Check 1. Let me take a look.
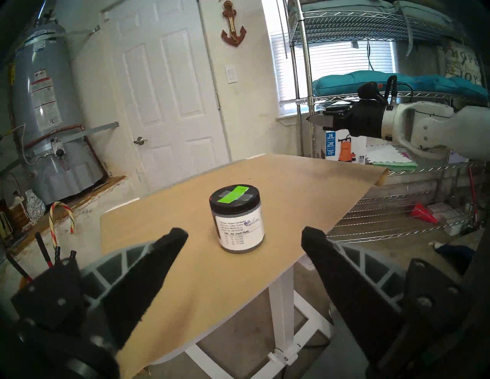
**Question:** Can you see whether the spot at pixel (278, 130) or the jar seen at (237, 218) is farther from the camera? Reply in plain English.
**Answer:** The spot at pixel (278, 130) is farther.

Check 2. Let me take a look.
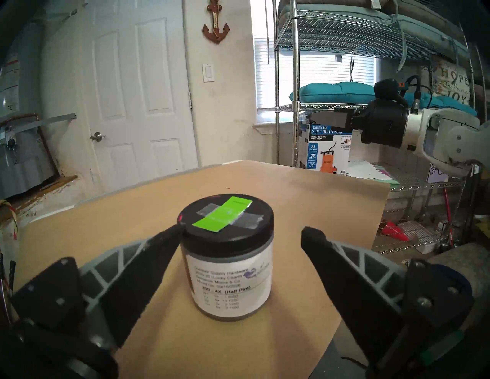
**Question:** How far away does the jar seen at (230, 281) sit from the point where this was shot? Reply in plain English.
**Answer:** Approximately 4.6 inches.

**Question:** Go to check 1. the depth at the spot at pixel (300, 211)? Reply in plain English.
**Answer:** 13.4 inches.

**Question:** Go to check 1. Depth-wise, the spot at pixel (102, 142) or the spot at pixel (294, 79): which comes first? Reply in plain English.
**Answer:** Closer: the spot at pixel (294, 79)

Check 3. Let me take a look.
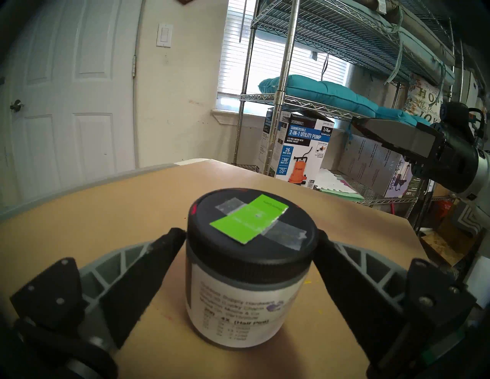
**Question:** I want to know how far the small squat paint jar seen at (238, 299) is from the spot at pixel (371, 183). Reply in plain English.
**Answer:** I get 50.0 inches.

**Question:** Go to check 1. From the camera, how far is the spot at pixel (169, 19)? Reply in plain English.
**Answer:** 43.7 inches.

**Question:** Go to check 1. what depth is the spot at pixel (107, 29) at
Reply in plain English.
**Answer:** The spot at pixel (107, 29) sits about 45.5 inches away.

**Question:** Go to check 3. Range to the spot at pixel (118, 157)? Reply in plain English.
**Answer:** Around 38.4 inches.

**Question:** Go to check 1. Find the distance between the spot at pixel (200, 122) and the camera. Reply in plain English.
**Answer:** The spot at pixel (200, 122) sits about 55.5 inches away.

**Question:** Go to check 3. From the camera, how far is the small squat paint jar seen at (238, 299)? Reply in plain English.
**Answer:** Estimated at 3.2 inches.

